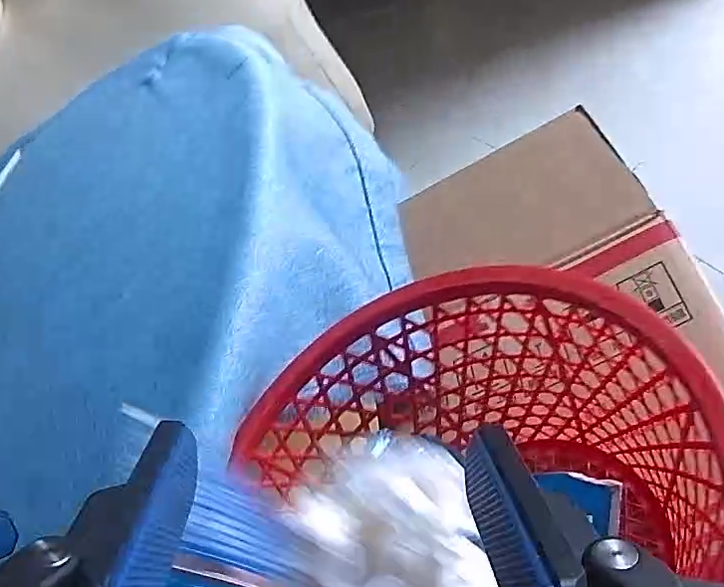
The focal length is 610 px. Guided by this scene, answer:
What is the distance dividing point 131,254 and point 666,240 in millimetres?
356

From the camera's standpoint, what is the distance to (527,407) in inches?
12.89

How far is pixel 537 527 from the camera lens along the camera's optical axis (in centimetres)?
8.7

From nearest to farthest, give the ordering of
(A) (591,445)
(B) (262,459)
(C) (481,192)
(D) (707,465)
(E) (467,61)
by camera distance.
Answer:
(D) (707,465) < (B) (262,459) < (A) (591,445) < (C) (481,192) < (E) (467,61)

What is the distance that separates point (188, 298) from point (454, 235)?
23.1 cm

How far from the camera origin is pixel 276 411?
0.287 metres

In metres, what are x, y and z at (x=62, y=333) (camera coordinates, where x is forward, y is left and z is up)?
(0.380, 0.202, -0.029)

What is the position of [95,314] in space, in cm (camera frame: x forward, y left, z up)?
(36.4, 16.9, -1.5)

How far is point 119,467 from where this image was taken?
10.53 inches

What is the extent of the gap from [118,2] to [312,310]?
0.731 metres

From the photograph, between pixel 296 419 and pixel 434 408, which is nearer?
pixel 296 419

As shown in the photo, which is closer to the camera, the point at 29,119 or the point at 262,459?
the point at 262,459

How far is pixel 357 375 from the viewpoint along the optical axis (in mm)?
319

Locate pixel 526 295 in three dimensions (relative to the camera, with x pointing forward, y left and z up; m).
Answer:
(0.268, -0.074, -0.001)

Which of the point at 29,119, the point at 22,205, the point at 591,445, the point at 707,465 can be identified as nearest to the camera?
the point at 707,465

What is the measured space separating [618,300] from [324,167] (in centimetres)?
21.8

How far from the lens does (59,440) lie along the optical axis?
1.024 ft

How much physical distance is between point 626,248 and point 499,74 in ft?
3.364

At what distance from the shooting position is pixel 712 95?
0.930 meters

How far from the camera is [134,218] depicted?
0.408 metres

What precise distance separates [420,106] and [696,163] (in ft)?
2.277

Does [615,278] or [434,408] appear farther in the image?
[615,278]

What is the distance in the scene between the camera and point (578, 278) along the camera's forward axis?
0.247m
